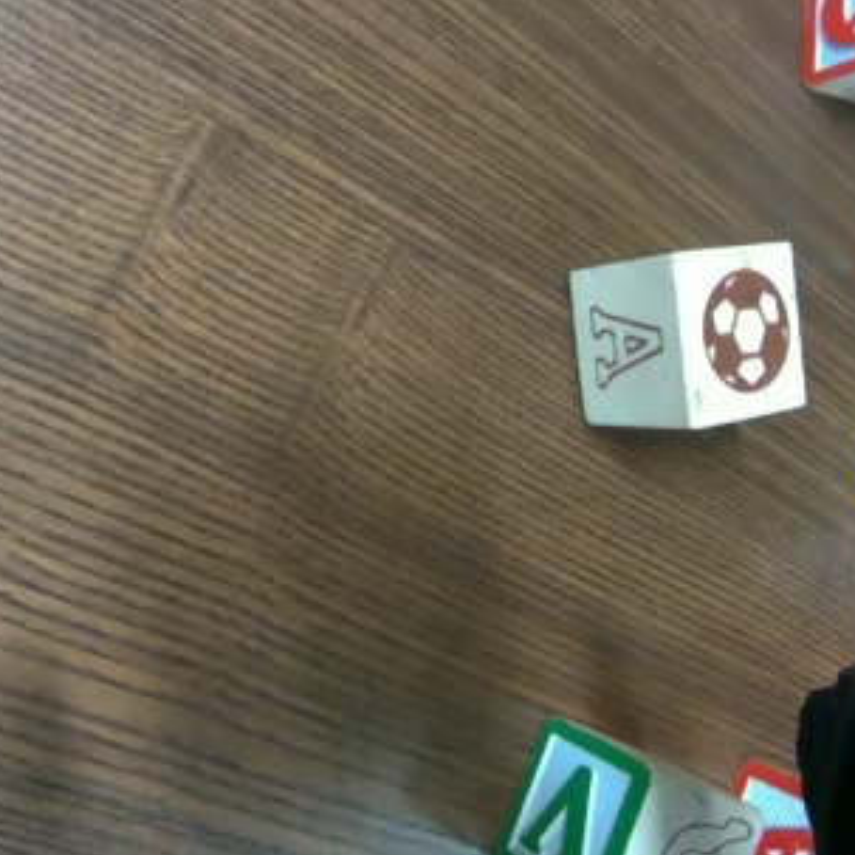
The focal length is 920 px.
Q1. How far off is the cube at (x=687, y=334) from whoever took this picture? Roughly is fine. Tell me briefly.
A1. The cube at (x=687, y=334) appears at a camera distance of 15 centimetres.

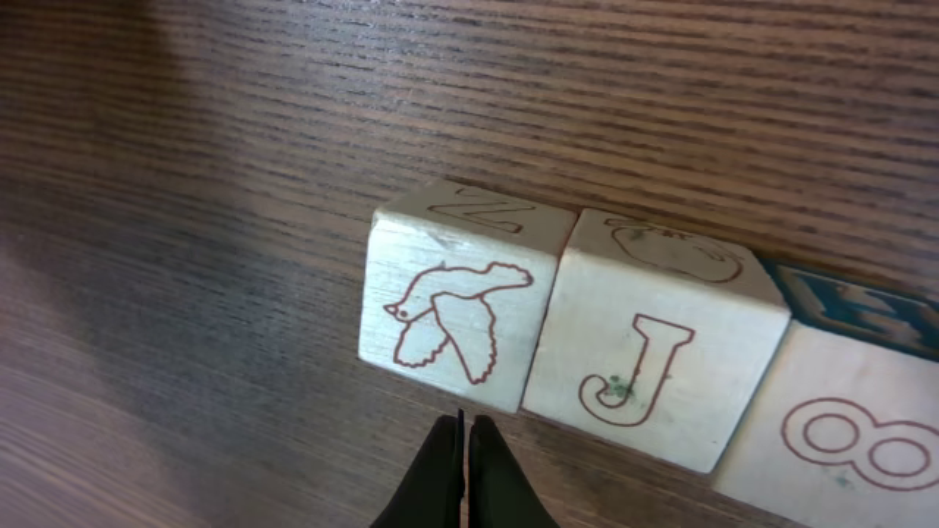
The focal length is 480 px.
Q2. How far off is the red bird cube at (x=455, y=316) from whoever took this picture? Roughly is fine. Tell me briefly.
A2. The red bird cube at (x=455, y=316) appears at a camera distance of 8 centimetres.

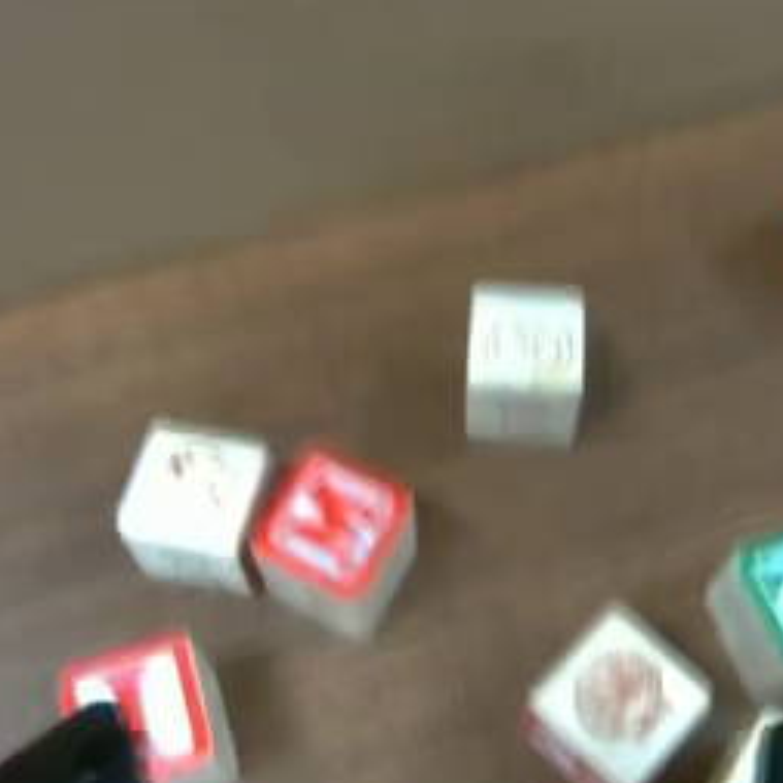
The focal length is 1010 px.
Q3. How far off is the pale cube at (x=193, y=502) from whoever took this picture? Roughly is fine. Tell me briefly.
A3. The pale cube at (x=193, y=502) appears at a camera distance of 24 centimetres.

